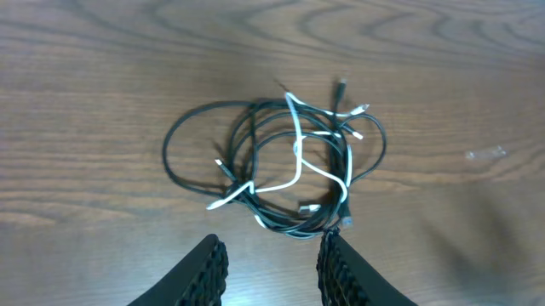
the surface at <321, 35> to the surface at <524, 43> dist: 41.8 cm
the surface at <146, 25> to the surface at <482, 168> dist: 52.8 cm
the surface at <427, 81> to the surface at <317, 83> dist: 19.3 cm
